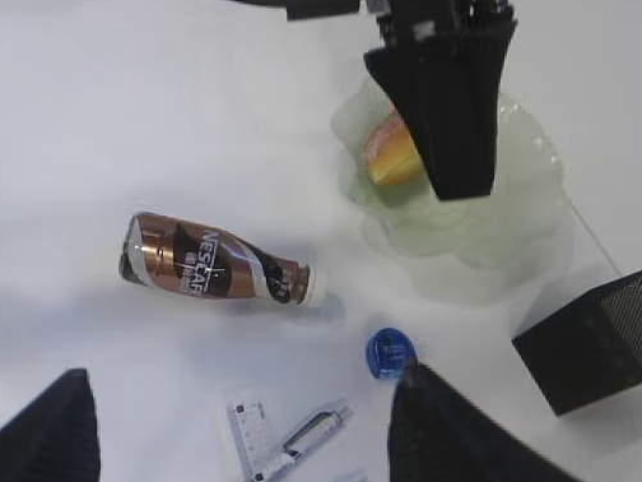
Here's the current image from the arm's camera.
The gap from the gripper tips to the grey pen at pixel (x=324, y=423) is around 38.0 cm.
